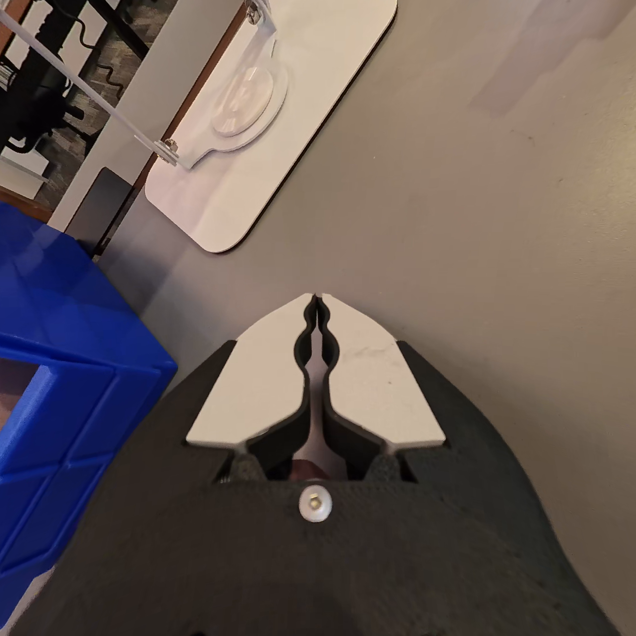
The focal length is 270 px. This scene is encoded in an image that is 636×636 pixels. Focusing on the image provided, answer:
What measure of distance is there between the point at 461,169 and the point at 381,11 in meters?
0.145

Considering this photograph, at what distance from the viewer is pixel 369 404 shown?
7.2 cm

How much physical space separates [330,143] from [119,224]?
0.249 metres

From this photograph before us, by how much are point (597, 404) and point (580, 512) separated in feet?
0.125

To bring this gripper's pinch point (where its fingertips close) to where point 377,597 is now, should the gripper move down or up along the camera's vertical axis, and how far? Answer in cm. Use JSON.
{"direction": "down", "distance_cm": 5.1}

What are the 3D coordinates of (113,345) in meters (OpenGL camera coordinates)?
(-0.122, -0.016, -0.159)

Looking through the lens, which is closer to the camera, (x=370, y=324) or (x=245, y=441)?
(x=245, y=441)

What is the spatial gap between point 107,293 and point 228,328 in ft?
0.429

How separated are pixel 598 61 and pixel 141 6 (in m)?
4.476

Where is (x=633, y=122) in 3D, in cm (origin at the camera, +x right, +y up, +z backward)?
(13.3, 8.3, -11.2)

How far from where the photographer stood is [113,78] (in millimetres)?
2603

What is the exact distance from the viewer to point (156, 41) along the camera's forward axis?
0.347 meters

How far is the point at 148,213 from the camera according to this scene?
0.262 meters

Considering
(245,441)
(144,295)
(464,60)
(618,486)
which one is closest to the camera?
(245,441)

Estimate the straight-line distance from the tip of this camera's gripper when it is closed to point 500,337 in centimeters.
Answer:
8.5

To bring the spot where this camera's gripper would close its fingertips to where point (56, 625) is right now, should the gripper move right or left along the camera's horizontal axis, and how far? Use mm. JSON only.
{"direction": "left", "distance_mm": 36}

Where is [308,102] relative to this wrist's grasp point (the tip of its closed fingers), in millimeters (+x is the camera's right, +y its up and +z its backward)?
(-7, 147, -53)

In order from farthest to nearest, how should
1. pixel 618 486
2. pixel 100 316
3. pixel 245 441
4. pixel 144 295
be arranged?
pixel 144 295, pixel 100 316, pixel 618 486, pixel 245 441

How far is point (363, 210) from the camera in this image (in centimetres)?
16.0

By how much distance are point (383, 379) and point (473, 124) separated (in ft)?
0.495

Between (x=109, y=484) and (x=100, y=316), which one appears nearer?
(x=109, y=484)

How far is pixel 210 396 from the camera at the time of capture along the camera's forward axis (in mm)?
74

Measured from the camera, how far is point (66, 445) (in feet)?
0.463

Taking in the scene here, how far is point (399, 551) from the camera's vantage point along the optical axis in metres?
0.043

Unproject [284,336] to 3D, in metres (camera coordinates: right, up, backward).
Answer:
(-0.012, -0.007, -0.096)

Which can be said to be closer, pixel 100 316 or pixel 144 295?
pixel 100 316

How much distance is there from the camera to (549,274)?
4.46 inches
